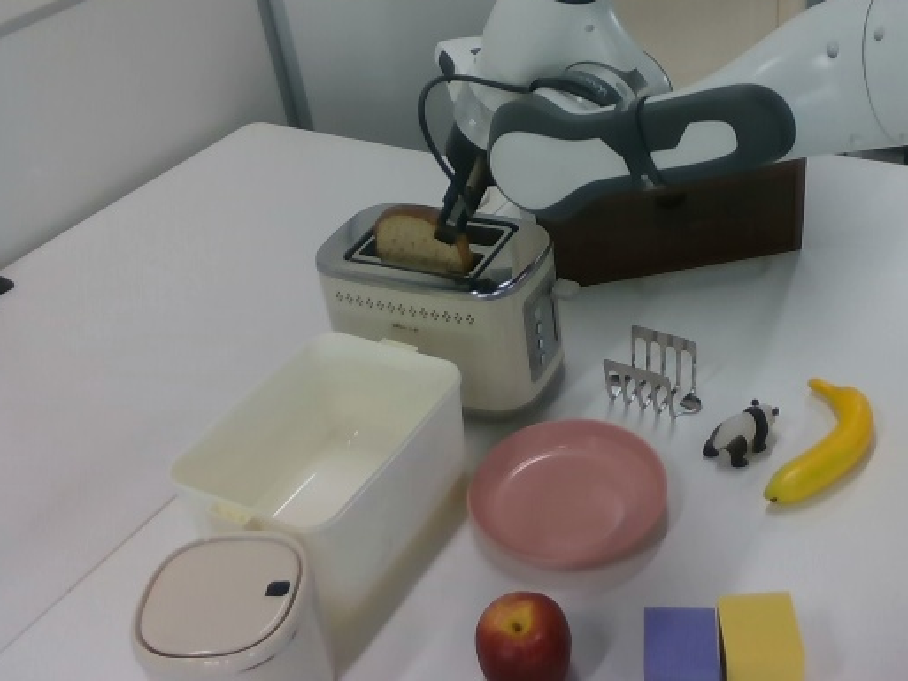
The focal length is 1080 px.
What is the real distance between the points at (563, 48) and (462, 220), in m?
0.236
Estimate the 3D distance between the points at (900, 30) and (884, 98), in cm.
4.3
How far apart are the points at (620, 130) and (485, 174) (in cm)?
25.9
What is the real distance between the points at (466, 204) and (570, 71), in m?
0.216
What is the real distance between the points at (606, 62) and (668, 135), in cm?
14.1
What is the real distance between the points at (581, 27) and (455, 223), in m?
0.256
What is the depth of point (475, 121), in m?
0.950
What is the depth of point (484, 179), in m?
1.007
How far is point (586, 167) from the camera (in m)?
0.794
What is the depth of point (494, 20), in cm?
88.6
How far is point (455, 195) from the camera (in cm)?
102.5
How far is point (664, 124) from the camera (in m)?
0.748
